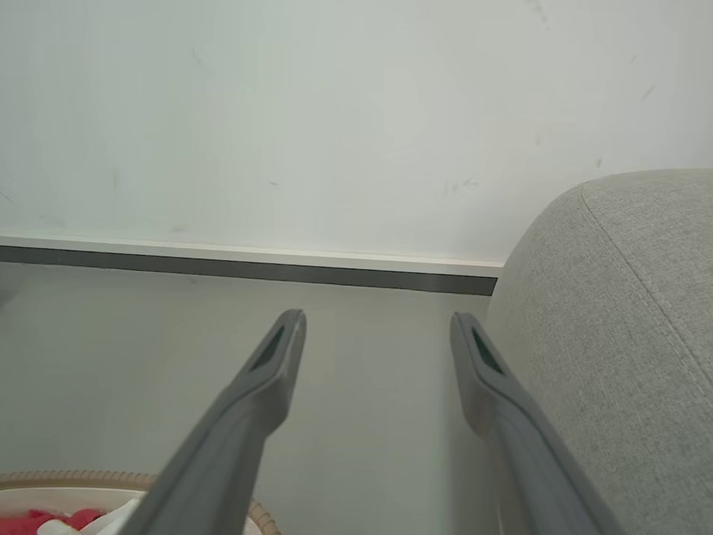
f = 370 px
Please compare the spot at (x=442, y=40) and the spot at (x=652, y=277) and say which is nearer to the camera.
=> the spot at (x=652, y=277)
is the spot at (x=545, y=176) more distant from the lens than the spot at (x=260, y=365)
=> yes
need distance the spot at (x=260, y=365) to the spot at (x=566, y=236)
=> ~25.1 cm
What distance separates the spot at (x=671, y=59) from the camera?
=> ~42.1 cm
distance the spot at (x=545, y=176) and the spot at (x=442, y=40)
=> ~23.2 cm
